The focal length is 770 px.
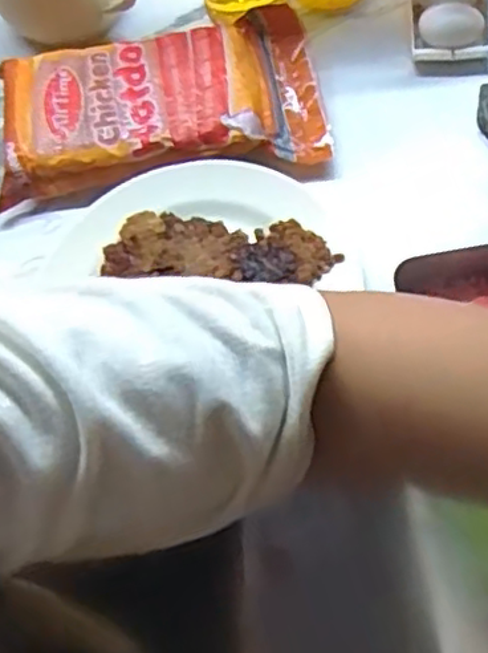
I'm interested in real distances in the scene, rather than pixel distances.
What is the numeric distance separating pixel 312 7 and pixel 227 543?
0.472 meters

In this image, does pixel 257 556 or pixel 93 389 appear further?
pixel 257 556

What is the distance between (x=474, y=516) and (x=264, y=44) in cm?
42.1

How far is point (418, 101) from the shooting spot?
2.092 feet

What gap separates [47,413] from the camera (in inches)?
8.41

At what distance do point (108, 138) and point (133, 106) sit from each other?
37 mm

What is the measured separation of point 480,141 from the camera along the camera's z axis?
608 millimetres

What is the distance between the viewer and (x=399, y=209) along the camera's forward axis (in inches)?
24.35

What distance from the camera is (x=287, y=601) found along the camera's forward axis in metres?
0.522

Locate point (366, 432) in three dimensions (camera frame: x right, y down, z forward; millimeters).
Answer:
(37, 31, 234)

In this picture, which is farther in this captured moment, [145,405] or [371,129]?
[371,129]

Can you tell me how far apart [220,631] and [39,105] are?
1.377 feet

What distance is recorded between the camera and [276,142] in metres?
0.614

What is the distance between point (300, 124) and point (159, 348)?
44.0 cm

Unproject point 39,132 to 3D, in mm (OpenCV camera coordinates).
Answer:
(-164, -159, 631)

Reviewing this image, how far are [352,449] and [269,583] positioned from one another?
314 mm

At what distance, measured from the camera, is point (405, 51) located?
0.650 meters

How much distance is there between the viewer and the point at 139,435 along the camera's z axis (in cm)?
21.9

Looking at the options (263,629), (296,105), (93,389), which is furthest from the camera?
(296,105)

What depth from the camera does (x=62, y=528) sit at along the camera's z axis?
23.2cm

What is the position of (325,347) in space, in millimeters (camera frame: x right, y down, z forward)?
(25, 6, 232)

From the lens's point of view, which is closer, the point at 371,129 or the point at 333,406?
the point at 333,406

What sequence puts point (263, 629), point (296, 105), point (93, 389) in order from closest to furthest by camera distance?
point (93, 389) → point (263, 629) → point (296, 105)
